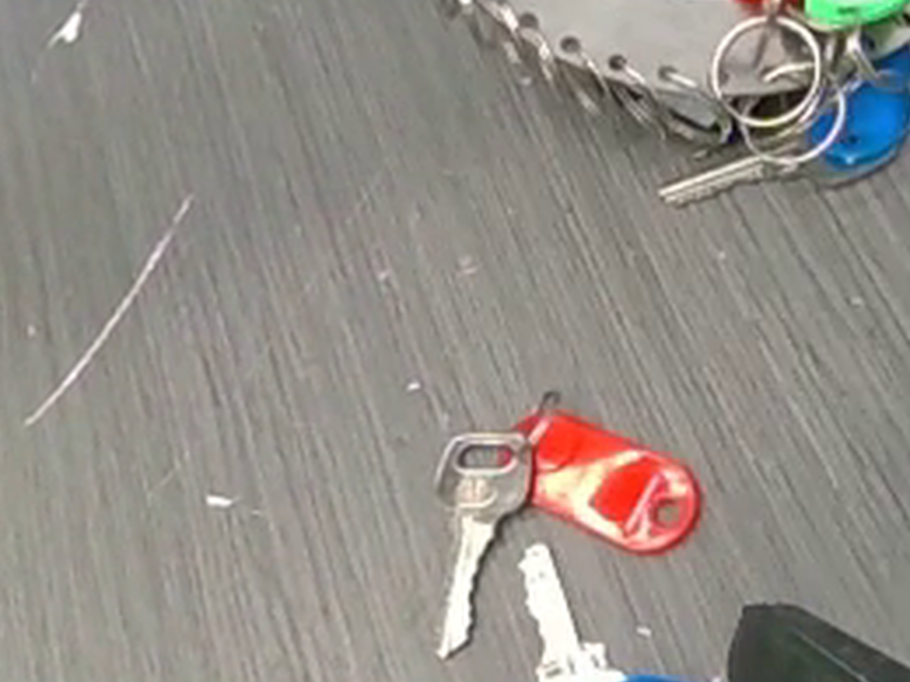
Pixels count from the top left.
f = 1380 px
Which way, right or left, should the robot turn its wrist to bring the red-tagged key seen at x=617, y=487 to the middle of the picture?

right

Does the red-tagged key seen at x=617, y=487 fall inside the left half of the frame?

no

